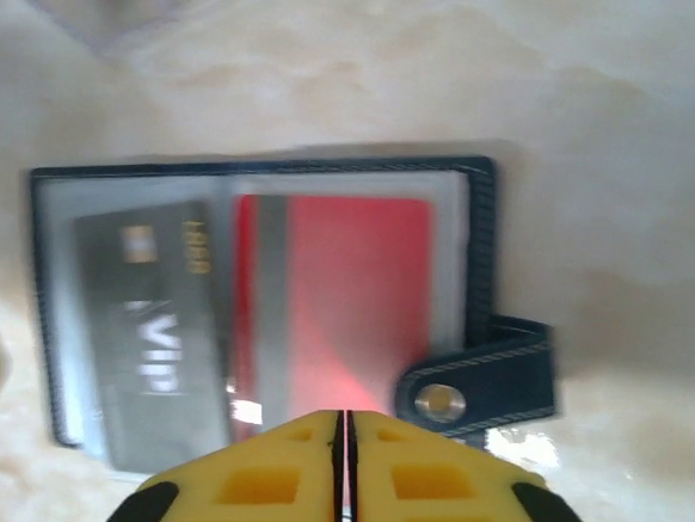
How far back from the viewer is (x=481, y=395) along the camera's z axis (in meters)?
0.11

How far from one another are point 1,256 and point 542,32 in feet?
0.66

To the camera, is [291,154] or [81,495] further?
[81,495]

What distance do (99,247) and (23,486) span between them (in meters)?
0.12

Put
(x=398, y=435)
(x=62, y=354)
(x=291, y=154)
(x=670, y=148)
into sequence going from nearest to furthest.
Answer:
(x=398, y=435) → (x=670, y=148) → (x=291, y=154) → (x=62, y=354)

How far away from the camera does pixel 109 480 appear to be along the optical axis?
177mm

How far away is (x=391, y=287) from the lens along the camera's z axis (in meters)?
0.12

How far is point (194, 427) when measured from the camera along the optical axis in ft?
0.48

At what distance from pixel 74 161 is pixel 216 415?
10.0cm

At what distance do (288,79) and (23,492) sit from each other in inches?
7.81

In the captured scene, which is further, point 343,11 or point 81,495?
point 81,495

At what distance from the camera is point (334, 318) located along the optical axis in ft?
0.41

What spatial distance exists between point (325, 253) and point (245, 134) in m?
0.05

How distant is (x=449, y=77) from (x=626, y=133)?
0.147 ft

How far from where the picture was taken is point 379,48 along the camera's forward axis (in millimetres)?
125

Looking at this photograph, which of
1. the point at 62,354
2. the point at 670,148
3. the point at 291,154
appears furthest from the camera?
the point at 62,354

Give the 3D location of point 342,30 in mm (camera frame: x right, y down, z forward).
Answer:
(-2, -63, 128)

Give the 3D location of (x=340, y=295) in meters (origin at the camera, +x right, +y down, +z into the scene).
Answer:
(-0.002, 0.009, 0.125)

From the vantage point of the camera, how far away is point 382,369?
0.408 ft

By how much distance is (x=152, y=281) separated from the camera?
0.467 ft

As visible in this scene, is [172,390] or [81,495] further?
[81,495]

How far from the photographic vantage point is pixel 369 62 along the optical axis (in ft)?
0.42

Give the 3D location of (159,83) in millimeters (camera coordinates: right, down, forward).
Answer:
(-60, -56, 147)
